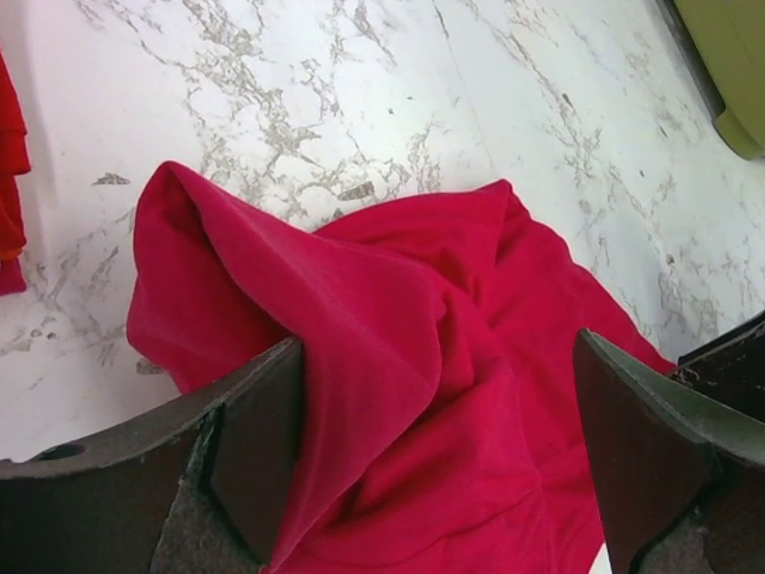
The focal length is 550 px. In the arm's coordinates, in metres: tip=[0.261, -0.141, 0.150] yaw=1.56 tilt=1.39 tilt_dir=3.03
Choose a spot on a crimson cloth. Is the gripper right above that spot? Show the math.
Crimson cloth: pixel (442, 488)
Going straight down, the gripper lands at: (295, 439)
Gap right in the image ≈ 0.045 m
Gap up in the image ≈ -0.026 m
Image right, in the arm's axes = (cos(yaw), sin(yaw)) = (cos(1.56), sin(1.56)) = (0.011, 1.000)
Image up, in the arm's axes = (-sin(yaw), cos(yaw)) = (-1.000, 0.011)
Move = gap right × image right + gap up × image up = 0.045 × (0.011, 1.000) + (-0.026) × (-1.000, 0.011) = (0.026, 0.045) m
New position = tip + move = (0.261, -0.141) + (0.026, 0.045) = (0.287, -0.096) m
Distance to move = √(0.026² + 0.045²) = 0.052 m
Lined up (within 0.02 m)? 0.052 ≥ 0.02, so no
